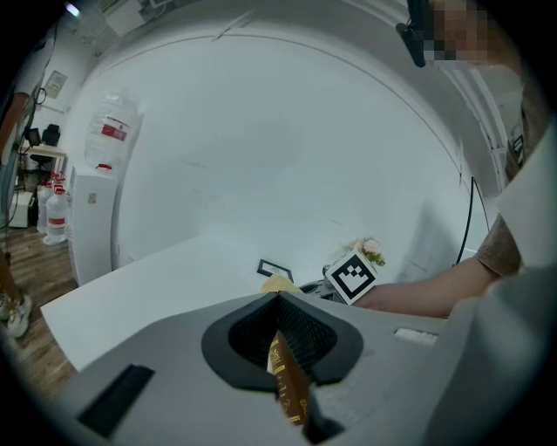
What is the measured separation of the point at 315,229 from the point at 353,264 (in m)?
0.42

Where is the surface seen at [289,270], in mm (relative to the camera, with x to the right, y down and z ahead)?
(55, 231, 619)

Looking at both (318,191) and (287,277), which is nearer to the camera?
(287,277)

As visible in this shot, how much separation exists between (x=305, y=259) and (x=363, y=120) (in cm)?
85.5

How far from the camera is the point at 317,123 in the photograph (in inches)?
21.97

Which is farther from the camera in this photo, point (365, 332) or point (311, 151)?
point (311, 151)

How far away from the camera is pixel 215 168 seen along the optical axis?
0.56 m

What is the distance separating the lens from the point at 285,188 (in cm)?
58.4

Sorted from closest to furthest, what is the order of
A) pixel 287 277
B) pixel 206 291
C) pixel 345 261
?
pixel 345 261, pixel 206 291, pixel 287 277

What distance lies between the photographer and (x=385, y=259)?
644 mm

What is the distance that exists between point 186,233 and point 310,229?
61.7 cm

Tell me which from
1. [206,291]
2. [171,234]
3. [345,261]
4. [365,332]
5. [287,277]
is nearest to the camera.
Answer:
[365,332]

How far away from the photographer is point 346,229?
0.61m

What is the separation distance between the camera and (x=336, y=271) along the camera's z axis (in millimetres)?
194

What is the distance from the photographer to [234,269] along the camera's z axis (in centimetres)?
44.7

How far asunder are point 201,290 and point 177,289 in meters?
0.06

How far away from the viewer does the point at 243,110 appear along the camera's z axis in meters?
0.54

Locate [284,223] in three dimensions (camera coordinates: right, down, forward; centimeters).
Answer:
(2.8, 0.4, 59.9)

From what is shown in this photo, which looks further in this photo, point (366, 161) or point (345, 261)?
point (366, 161)

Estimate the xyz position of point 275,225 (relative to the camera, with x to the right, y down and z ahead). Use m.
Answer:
(-0.012, 0.012, 0.599)

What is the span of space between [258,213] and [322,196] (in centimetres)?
31.0

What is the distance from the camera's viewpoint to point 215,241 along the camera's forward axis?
598 millimetres

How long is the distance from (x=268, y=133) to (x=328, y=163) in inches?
12.52
